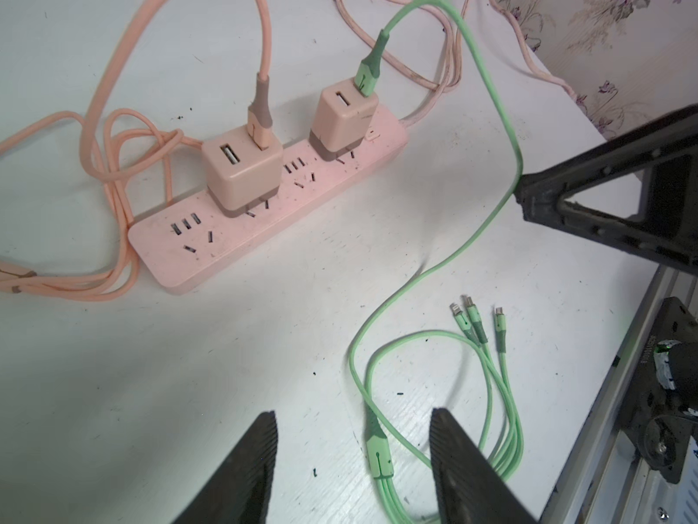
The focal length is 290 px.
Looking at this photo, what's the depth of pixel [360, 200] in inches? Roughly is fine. 10
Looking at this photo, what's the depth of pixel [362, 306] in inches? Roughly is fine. 9
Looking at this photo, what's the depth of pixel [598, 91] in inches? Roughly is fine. 19
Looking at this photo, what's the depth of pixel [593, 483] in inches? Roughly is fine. 10
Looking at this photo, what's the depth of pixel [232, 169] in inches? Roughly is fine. 6
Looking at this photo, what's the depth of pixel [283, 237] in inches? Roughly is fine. 9
